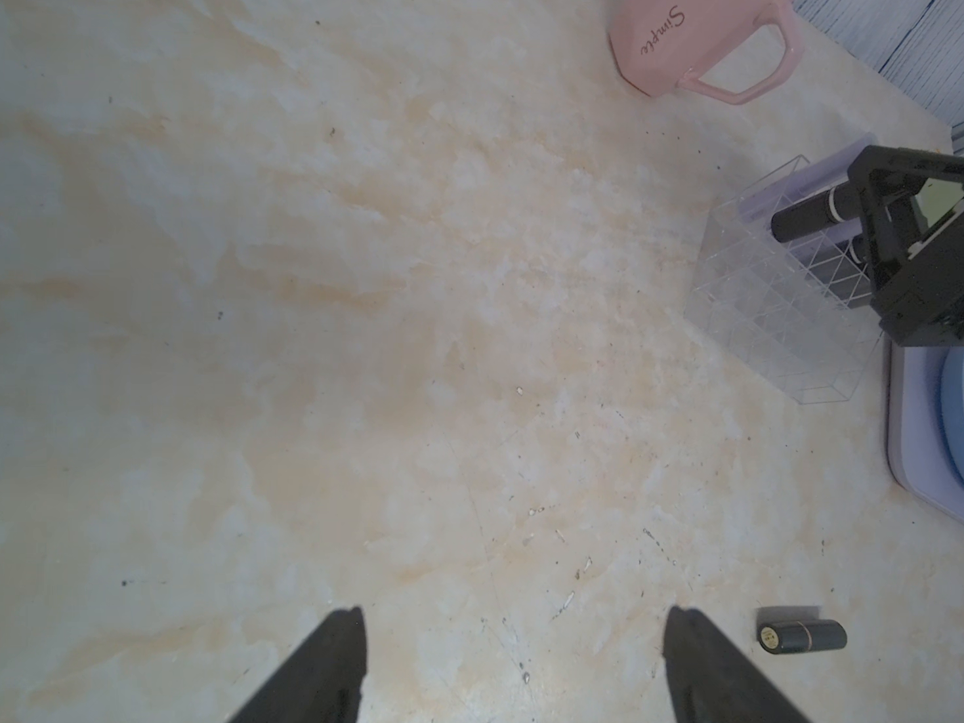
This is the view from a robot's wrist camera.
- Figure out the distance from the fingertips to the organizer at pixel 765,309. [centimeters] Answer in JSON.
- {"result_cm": 35.7}
